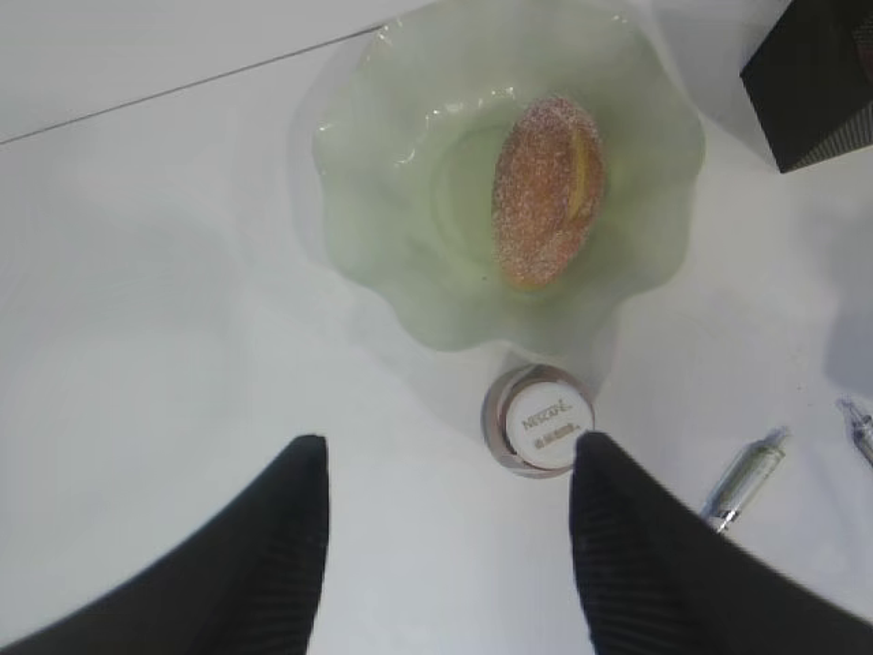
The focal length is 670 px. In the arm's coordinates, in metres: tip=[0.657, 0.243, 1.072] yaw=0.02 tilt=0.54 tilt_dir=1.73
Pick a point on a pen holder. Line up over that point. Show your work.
Pen holder: pixel (808, 78)
Going straight down, the gripper lands at: (480, 434)
Gap right in the picture ≈ 0.175 m
Gap up in the picture ≈ 0.191 m
Picture right, in the arm's axes = (cos(yaw), sin(yaw)) = (cos(0.02), sin(0.02)) = (1.000, 0.020)
Picture up, in the arm's axes = (-sin(yaw), cos(yaw)) = (-0.020, 1.000)
Move = gap right × picture right + gap up × picture up = 0.175 × (1.000, 0.020) + 0.191 × (-0.020, 1.000) = (0.171, 0.195) m
Goal = tip + move = (0.657, 0.243) + (0.171, 0.195) = (0.828, 0.438) m
Distance to move = √(0.171² + 0.195²) = 0.259 m
Lined up already (within 0.02 m)? 0.259 ≥ 0.02, so no
